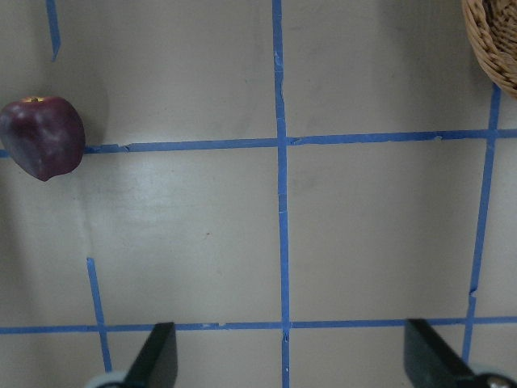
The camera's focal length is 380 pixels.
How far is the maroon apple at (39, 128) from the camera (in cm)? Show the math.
Physical size ≈ 8.2 cm
Edges: (28, 97), (57, 175)
Apparent size = √((57 - 28)² + (175 - 97)²) = 83 px
Distance from the camera = focal length · physical size / apparent size = 380 · 8.2 / 83 = 37.5 cm
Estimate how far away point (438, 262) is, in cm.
46.2
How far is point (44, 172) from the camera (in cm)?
38.2
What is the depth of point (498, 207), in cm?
44.2
